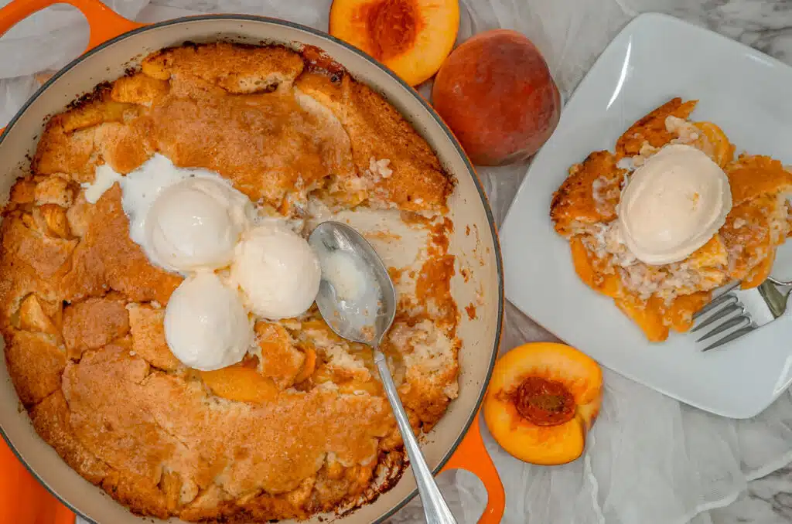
What's the range from the camera to the whole peach at (498, 97)?
(1) 49 centimetres
(2) 28 centimetres
(1)
Depth to the fork tine at (725, 326), please.
(1) 53 centimetres
(2) 209 centimetres
(3) 106 centimetres
(1)
Less than 30 centimetres from the camera: is that where the halved peach at (542, 402) is?
(1) Yes
(2) No
(2)
How far off is the spoon bowl at (353, 285) from whoever took this picture?
(1) 48 centimetres
(2) 11 centimetres
(3) 23 centimetres
(4) 5 centimetres
(1)
Say the depth of the vanilla ice cream scoop at (673, 204).
(1) 23 centimetres
(2) 50 centimetres
(3) 10 centimetres
(2)
Which of the two, the spot at pixel (32, 66) or the spot at pixel (149, 331), is further from the camera?
(1) the spot at pixel (32, 66)
(2) the spot at pixel (149, 331)
(1)
If I'm looking through this camera, how far away is the spot at pixel (495, 138)?
(1) 7 centimetres
(2) 26 centimetres
(3) 13 centimetres
(4) 50 centimetres
(4)
How far does the spot at pixel (30, 241) lie from the point of view of this shot?
(1) 21 centimetres
(2) 46 centimetres
(2)
